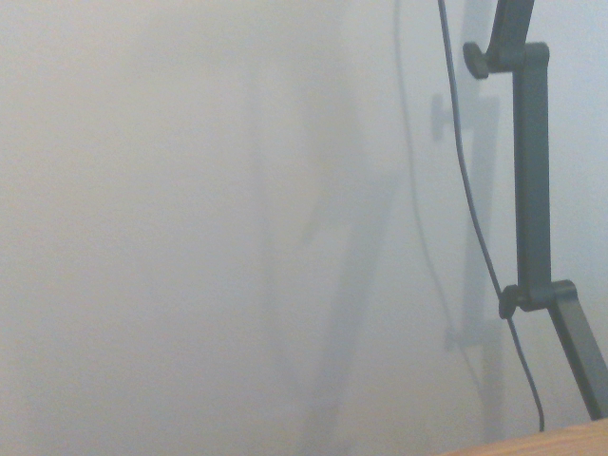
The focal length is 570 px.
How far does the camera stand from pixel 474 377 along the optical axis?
833 millimetres

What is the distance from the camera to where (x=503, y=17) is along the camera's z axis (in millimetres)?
517

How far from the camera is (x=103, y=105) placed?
60.9 centimetres

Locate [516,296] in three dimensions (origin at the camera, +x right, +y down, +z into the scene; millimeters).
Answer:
(217, 63, 585)

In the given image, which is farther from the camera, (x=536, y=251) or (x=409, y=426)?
(x=409, y=426)

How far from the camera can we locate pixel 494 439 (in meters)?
0.876

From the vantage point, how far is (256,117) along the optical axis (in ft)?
2.105

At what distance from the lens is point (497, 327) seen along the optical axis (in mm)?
811

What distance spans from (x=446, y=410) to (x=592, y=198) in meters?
0.359

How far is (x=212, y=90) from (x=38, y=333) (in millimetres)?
350

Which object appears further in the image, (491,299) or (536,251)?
(491,299)

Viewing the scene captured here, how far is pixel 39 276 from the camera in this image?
2.159ft

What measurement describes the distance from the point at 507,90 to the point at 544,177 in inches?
6.60

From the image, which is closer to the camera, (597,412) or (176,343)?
(597,412)

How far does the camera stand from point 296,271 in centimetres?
71.8

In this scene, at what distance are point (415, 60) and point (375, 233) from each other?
8.27 inches

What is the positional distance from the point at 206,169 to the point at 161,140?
0.190 feet

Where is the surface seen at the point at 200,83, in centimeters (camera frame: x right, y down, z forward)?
(-10.7, -16.3, 61.8)

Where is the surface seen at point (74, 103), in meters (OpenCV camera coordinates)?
(-0.236, -0.137, 0.603)

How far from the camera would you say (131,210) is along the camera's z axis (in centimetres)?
65.2

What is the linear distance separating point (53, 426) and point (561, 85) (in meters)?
0.751
